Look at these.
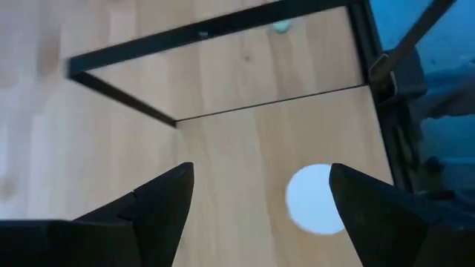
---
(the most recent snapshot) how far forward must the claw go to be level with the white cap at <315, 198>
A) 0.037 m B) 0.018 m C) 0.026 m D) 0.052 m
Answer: A) 0.037 m
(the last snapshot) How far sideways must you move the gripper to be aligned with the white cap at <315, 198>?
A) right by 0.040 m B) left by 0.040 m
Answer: A) right by 0.040 m
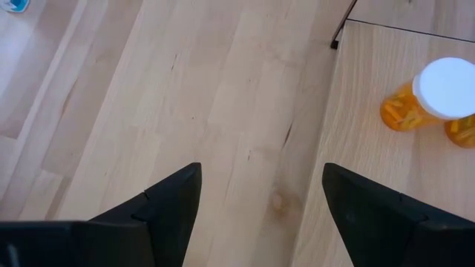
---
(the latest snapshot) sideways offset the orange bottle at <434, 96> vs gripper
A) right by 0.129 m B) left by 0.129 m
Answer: A) right by 0.129 m
